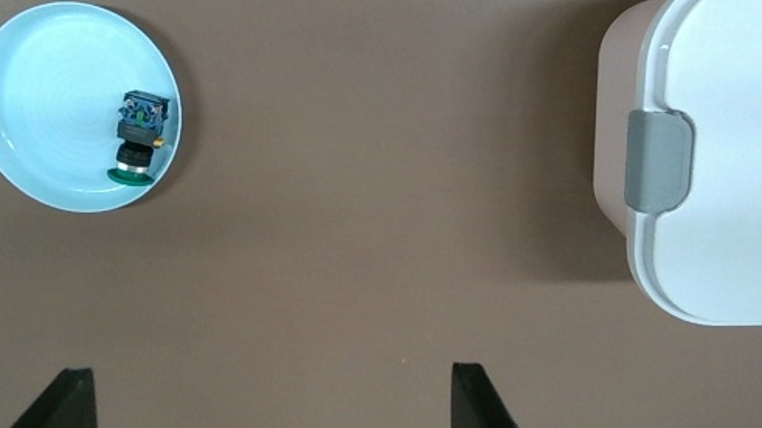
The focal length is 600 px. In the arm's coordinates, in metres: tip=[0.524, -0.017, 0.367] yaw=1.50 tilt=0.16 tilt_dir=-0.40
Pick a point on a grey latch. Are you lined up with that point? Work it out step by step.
Grey latch: pixel (663, 160)
Where the gripper would land: (326, 116)
Gap right in the picture ≈ 0.211 m
Gap up in the picture ≈ 0.001 m
Picture right, in the arm's axes = (cos(yaw), sin(yaw)) = (cos(1.50), sin(1.50)) = (0.071, 0.997)
Picture up, in the arm's axes = (-sin(yaw), cos(yaw)) = (-0.997, 0.071)
Move = gap right × picture right + gap up × picture up = 0.211 × (0.071, 0.997) + 0.001 × (-0.997, 0.071) = (0.014, 0.210) m
Goal = tip + move = (0.524, -0.017) + (0.014, 0.210) = (0.538, 0.193) m
Length of the move = √(0.014² + 0.210²) = 0.210 m
Lined up (within 0.02 m)? 0.210 ≥ 0.02, so no
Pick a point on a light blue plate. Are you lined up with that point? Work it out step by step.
Light blue plate: pixel (48, 103)
Where the gripper would land: (326, 116)
Gap right in the picture ≈ -0.247 m
Gap up in the picture ≈ 0.016 m
Picture right, in the arm's axes = (cos(yaw), sin(yaw)) = (cos(1.50), sin(1.50)) = (0.071, 0.997)
Picture up, in the arm's axes = (-sin(yaw), cos(yaw)) = (-0.997, 0.071)
Move = gap right × picture right + gap up × picture up = -0.247 × (0.071, 0.997) + 0.016 × (-0.997, 0.071) = (-0.033, -0.245) m
Goal = tip + move = (0.524, -0.017) + (-0.033, -0.245) = (0.491, -0.262) m
Length of the move = √((-0.033)² + (-0.245)²) = 0.247 m
Lined up (within 0.02 m)? 0.247 ≥ 0.02, so no
